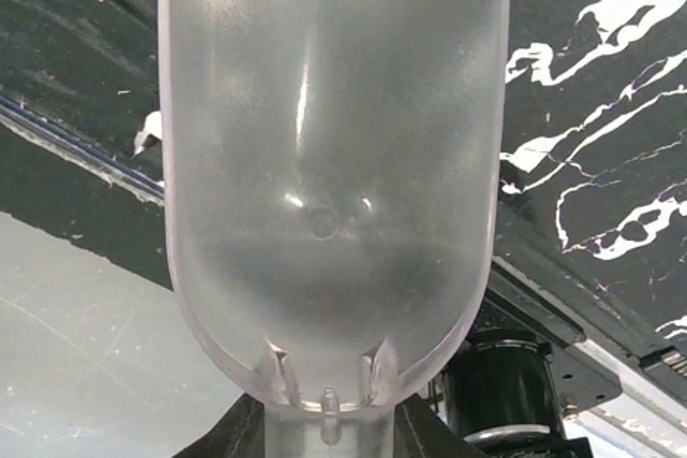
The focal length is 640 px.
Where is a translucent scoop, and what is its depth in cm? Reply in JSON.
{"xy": [336, 49], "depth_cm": 11.2}
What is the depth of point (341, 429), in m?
0.117
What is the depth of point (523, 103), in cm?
24.0
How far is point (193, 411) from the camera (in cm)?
43.8
